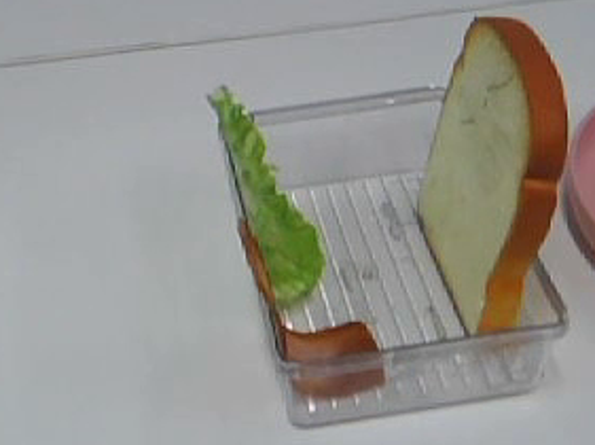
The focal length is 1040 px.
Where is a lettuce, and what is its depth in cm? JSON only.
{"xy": [291, 244], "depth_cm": 53.9}
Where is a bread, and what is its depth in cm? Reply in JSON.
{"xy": [498, 153], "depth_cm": 47.3}
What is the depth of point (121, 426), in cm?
49.7
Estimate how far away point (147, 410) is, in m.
0.504
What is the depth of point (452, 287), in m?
0.540
